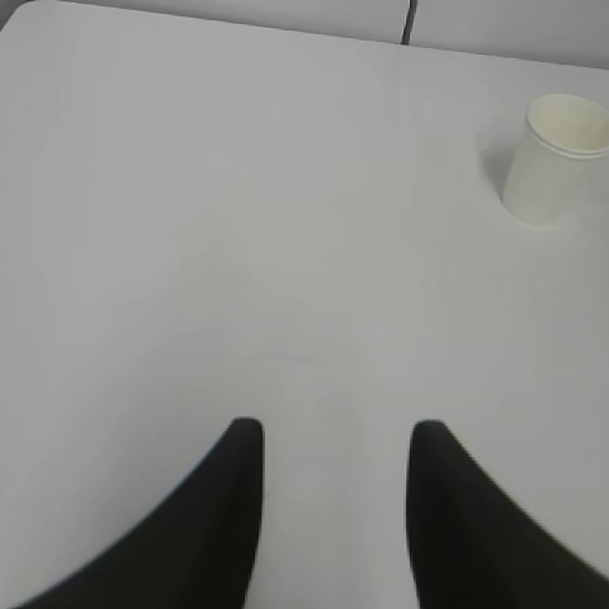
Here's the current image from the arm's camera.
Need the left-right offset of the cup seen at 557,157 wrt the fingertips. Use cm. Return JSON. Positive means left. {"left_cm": -16.2}
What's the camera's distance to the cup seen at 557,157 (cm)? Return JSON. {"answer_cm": 46.1}
